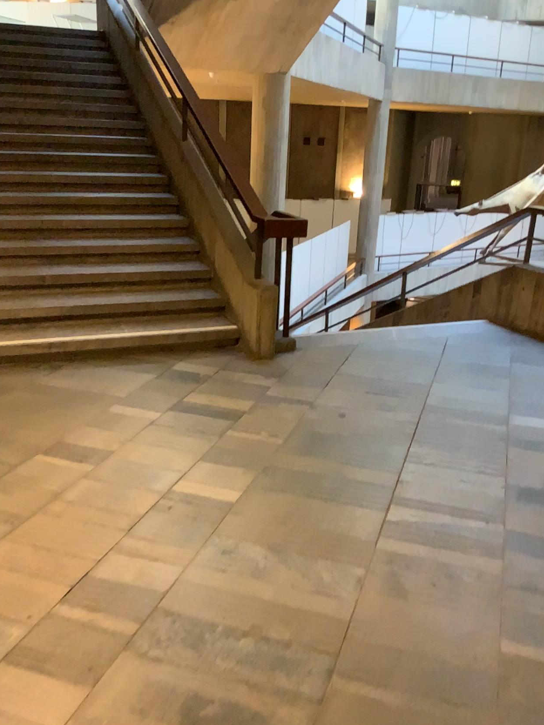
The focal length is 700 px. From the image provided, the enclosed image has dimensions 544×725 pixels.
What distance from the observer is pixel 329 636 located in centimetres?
214

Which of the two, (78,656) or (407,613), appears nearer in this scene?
(78,656)

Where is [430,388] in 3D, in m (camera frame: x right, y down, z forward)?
(0.98, 0.16, 4.30)

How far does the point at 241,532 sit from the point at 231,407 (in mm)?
1253

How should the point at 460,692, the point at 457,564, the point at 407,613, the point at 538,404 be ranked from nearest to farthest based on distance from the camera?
the point at 460,692 → the point at 407,613 → the point at 457,564 → the point at 538,404

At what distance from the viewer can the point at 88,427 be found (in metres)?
3.54

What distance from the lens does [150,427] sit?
3.57 m

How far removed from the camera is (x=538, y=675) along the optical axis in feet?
6.59

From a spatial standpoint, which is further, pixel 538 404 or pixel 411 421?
pixel 538 404

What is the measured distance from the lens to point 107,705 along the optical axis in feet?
6.07

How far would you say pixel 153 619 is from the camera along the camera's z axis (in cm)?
218

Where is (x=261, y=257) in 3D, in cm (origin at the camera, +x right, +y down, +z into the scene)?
(-7, -71, 471)

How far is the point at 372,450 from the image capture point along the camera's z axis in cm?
343

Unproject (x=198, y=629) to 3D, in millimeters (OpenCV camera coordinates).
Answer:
(-225, 824, 2141)

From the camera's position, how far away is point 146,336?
4.68m

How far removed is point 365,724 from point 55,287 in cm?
380

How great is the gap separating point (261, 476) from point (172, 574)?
804 millimetres

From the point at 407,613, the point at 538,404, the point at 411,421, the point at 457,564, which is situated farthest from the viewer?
the point at 538,404

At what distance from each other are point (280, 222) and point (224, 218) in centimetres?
58

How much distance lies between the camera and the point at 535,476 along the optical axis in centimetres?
321

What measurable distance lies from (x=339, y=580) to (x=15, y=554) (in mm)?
1147

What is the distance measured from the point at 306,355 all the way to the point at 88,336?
57.1 inches
